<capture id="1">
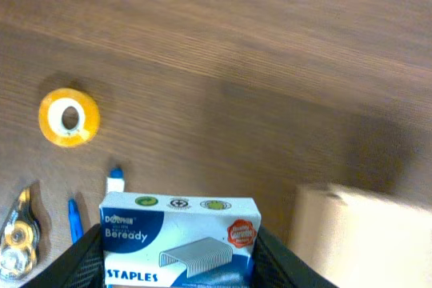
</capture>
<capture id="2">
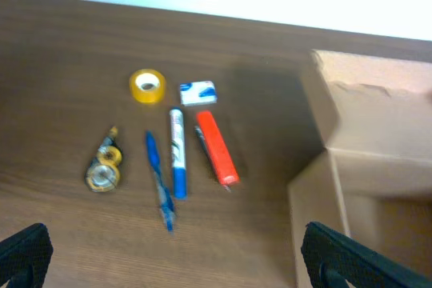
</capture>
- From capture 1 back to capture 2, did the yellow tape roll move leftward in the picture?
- No.
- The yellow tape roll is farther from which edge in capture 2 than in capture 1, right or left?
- Left.
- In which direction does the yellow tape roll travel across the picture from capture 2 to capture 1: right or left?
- Left.
